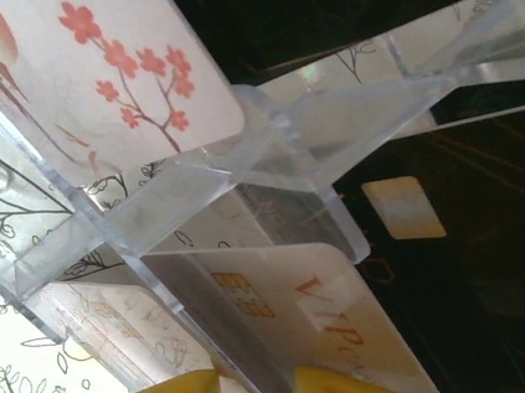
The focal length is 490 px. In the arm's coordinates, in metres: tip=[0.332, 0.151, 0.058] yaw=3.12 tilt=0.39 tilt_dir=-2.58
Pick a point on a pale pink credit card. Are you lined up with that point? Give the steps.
Pale pink credit card: at (329, 311)
Spot straight below the gripper: (257, 389)
Offset right in the image ≈ 0.004 m
Offset up in the image ≈ 0.024 m
Image right, in the arm's axes = (cos(yaw), sin(yaw)) = (cos(3.12), sin(3.12)) = (-1.000, 0.022)
Image up, in the arm's axes = (-sin(yaw), cos(yaw)) = (-0.022, -1.000)
Move = offset right * image right + offset up * image up = 0.004 * (-1.000, 0.022) + 0.024 * (-0.022, -1.000) = (-0.005, -0.024) m
Target = tip + move = (0.332, 0.151) + (-0.005, -0.024) = (0.327, 0.127) m
Length of the move = sqrt((-0.005)^2 + (-0.024)^2) = 0.025 m
Lined up (within 0.02 m)? 0.025 >= 0.02, so no
